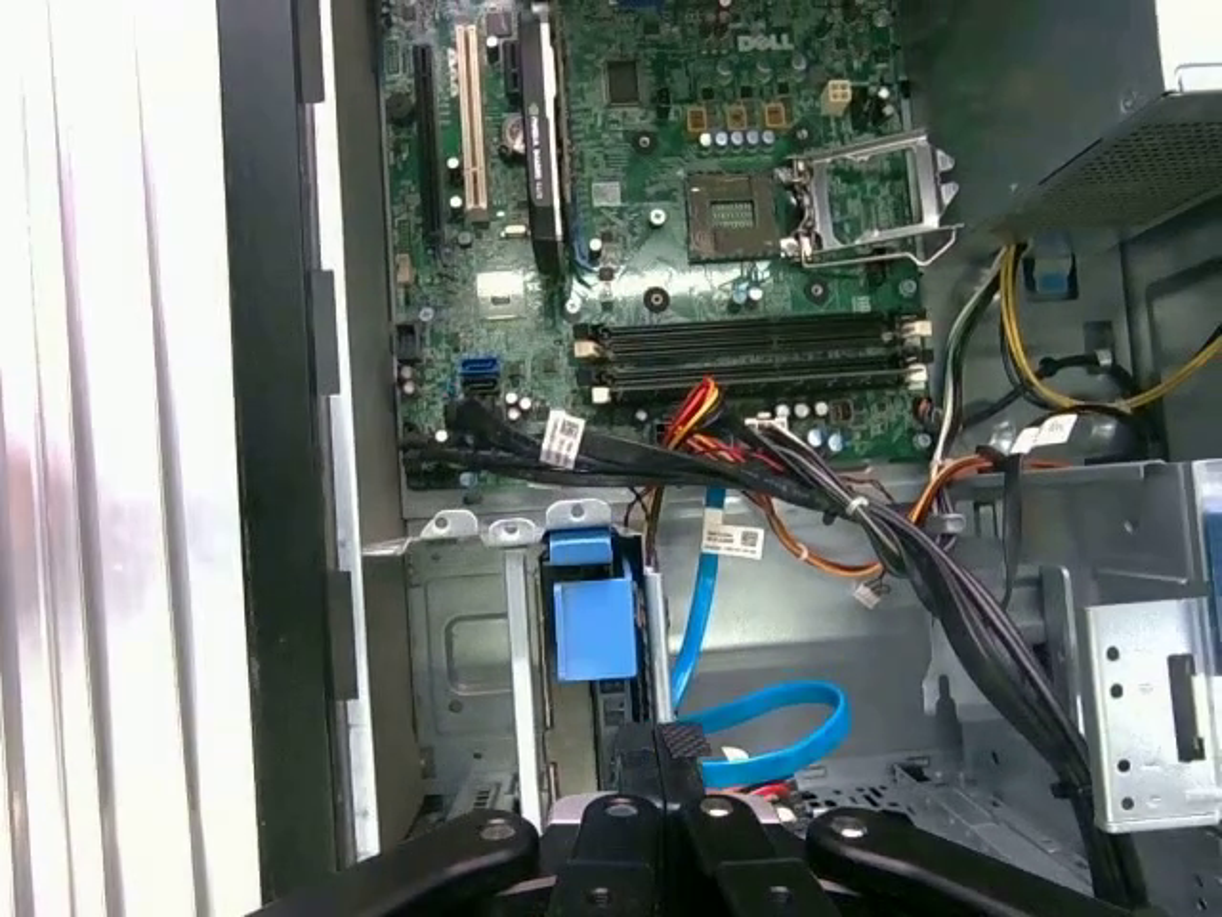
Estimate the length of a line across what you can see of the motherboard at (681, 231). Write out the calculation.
Actual size ≈ 24.3 cm
Edge pixels: (392, 231), (934, 231)
Size in the image = 934 - 392 = 542 px
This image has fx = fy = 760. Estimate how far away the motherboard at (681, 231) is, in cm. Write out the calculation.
Distance = focal length · actual size / size in the image = 760 · 24.3 / 542 = 34.1 cm
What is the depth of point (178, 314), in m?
0.358
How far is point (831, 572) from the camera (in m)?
0.342
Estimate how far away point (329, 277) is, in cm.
19.2
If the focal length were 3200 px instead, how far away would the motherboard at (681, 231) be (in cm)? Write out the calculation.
Distance = focal length · actual size / size in the image = 3200 · 24.3 / 542 = 143.5 cm
